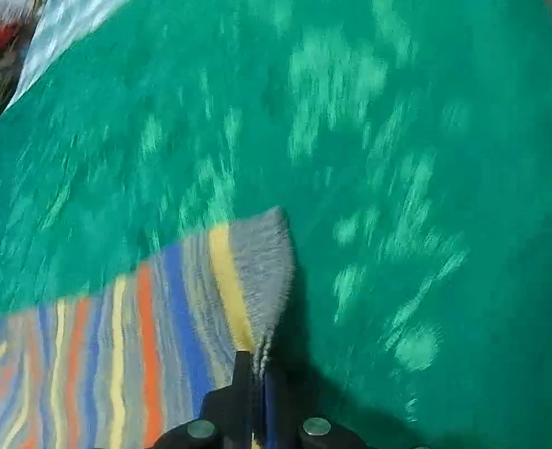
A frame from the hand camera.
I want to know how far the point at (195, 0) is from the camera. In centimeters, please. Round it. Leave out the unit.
29
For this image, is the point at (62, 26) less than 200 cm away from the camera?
Yes
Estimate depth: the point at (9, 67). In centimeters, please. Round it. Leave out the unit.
154
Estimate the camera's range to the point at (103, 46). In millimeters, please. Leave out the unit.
419
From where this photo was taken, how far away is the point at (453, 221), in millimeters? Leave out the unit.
96
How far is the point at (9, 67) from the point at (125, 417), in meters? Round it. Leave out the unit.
2.45
